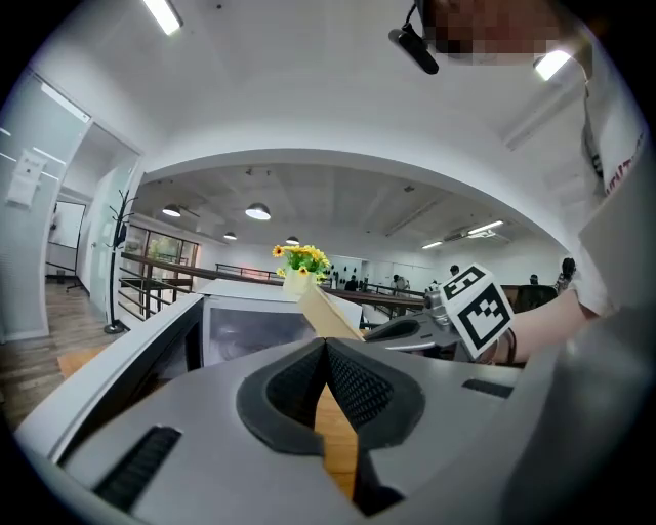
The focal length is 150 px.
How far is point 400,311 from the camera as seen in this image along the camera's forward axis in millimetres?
1110

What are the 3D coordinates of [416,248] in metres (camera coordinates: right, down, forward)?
(3.368, -0.525, 5.351)

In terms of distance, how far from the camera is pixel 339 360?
87mm

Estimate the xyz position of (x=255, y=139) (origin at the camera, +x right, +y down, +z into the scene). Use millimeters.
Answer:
(-681, -1169, 1167)

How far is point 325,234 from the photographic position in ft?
17.54

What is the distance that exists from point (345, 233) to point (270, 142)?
437.0 cm

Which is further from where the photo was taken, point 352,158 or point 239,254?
point 239,254

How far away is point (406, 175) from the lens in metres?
1.29

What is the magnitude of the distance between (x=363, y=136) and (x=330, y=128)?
0.31 m

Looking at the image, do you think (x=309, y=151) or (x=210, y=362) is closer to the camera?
(x=210, y=362)

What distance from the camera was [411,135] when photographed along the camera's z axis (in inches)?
45.38

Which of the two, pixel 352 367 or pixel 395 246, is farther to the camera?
pixel 395 246

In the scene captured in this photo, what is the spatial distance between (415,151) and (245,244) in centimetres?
552.4

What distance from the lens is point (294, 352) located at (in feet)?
0.28

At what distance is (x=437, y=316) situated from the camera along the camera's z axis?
0.17 metres

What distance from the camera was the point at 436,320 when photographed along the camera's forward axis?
0.17m

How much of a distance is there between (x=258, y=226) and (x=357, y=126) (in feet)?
16.13

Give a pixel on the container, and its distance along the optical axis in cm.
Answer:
[328, 313], 22.5 cm
